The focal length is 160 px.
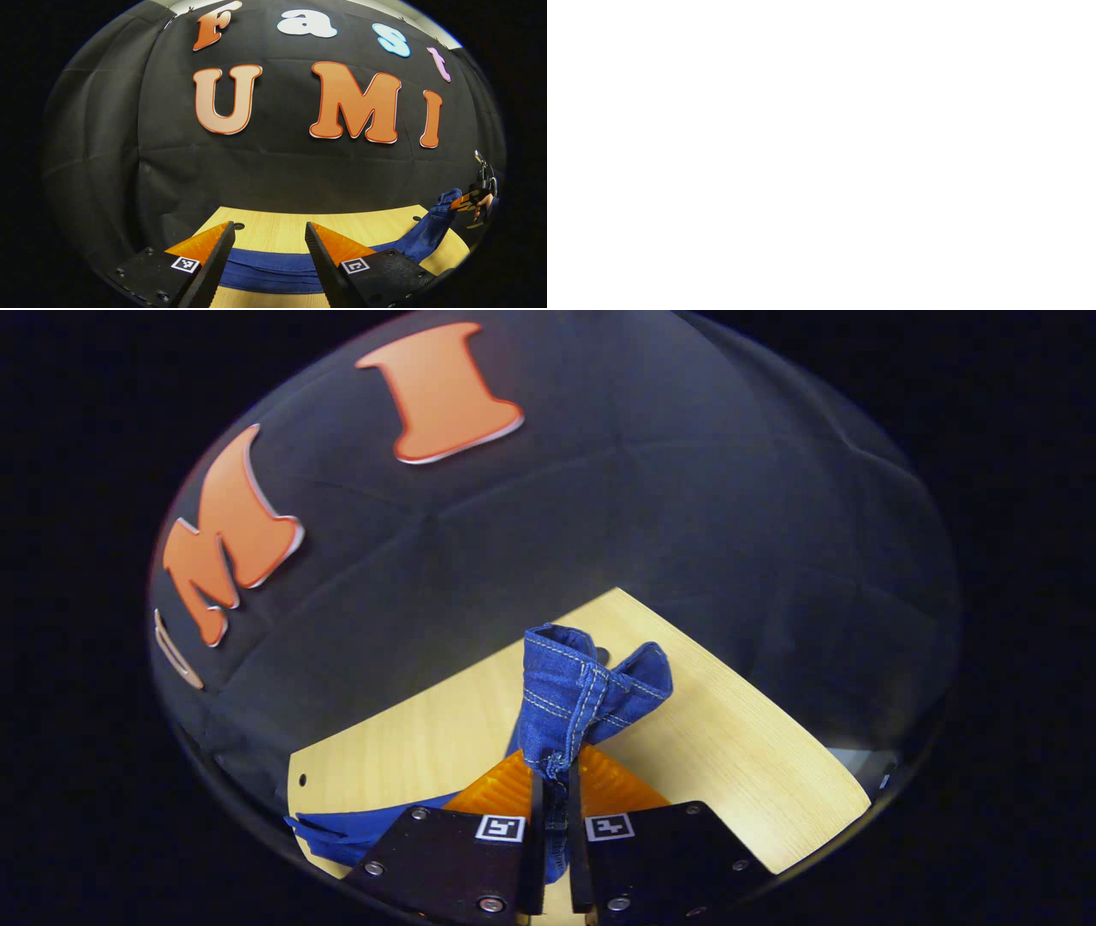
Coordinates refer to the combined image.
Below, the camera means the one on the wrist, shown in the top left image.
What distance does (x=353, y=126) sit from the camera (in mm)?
490

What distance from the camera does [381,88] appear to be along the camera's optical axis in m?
0.42

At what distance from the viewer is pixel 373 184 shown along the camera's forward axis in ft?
1.82

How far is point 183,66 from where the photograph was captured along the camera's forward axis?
460 mm

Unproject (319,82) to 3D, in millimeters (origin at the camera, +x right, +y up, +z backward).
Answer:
(156, 274, -462)

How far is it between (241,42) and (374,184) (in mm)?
835

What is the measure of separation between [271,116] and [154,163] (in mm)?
550

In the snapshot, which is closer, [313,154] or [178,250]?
[178,250]

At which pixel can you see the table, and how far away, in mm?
(276, 228), 494 mm

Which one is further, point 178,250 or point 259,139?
point 259,139

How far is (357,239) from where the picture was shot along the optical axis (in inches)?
15.55

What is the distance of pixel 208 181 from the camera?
0.59 metres

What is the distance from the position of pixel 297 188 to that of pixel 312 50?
59.0 centimetres

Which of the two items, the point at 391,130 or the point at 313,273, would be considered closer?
the point at 313,273

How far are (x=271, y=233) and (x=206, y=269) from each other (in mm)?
462

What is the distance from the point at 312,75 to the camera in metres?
0.46

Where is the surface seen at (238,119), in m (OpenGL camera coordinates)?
(-0.121, 0.138, -0.522)

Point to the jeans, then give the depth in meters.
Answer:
(271, 272), 0.279 meters

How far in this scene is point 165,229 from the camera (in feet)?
1.81
